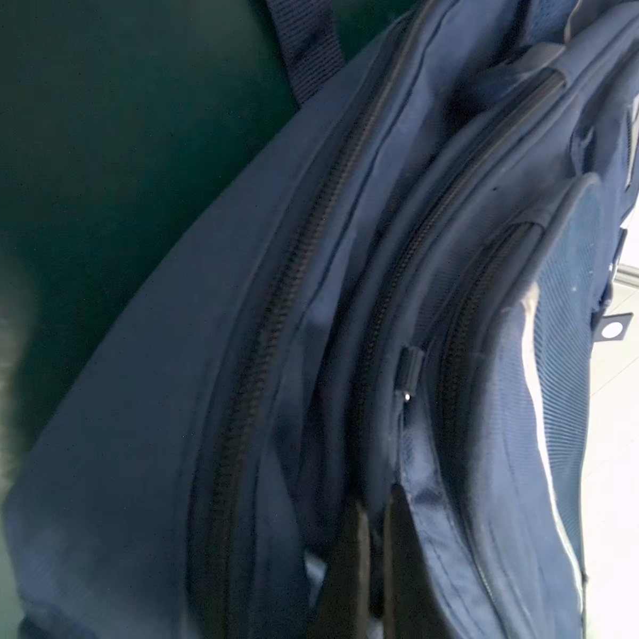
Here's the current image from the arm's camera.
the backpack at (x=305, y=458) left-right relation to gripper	left
